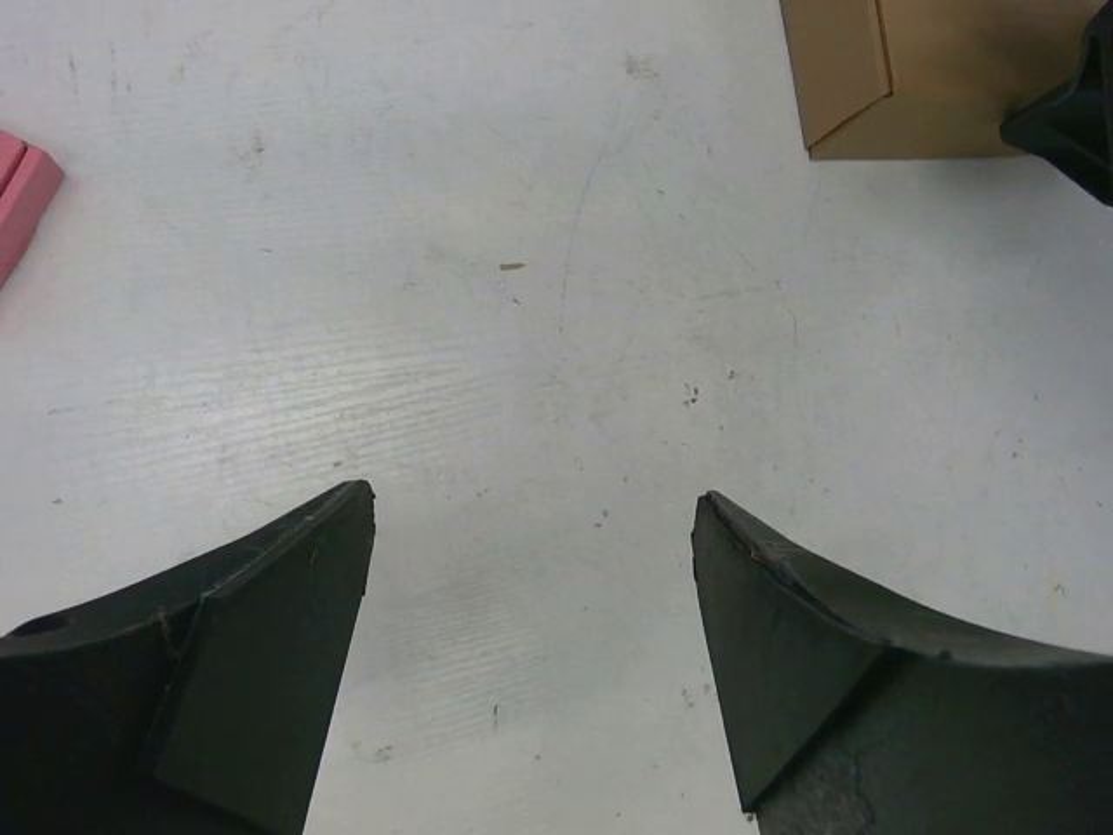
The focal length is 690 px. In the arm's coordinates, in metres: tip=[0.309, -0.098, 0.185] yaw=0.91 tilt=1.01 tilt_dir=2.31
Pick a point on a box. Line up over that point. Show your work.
Box: pixel (901, 79)
Going straight down, the gripper lands at: (445, 498)
Offset right in the image ≈ 0.200 m
Offset up in the image ≈ 0.200 m
Image right, in the arm's axes = (cos(yaw), sin(yaw)) = (cos(0.91), sin(0.91)) = (0.614, 0.790)
Image up, in the arm's axes = (-sin(yaw), cos(yaw)) = (-0.790, 0.614)
Move = offset right × image right + offset up × image up = 0.200 × (0.614, 0.790) + 0.200 × (-0.790, 0.614) = (-0.035, 0.281) m
Goal = tip + move = (0.309, -0.098) + (-0.035, 0.281) = (0.274, 0.183) m
Distance to move = √((-0.035)² + 0.281²) = 0.283 m
Lined up before the move (within 0.02 m)? 0.283 ≥ 0.02, so no
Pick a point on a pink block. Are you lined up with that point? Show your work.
Pink block: pixel (32, 174)
Going straight down, the gripper lands at: (445, 498)
Offset right in the image ≈ -0.166 m
Offset up in the image ≈ 0.123 m
Image right, in the arm's axes = (cos(yaw), sin(yaw)) = (cos(0.91), sin(0.91)) = (0.614, 0.790)
Image up, in the arm's axes = (-sin(yaw), cos(yaw)) = (-0.790, 0.614)
Move = offset right × image right + offset up × image up = -0.166 × (0.614, 0.790) + 0.123 × (-0.790, 0.614) = (-0.199, -0.056) m
Goal = tip + move = (0.309, -0.098) + (-0.199, -0.056) = (0.110, -0.154) m
Distance to move = √((-0.199)² + (-0.056)²) = 0.207 m
Lined up (within 0.02 m)? 0.207 ≥ 0.02, so no
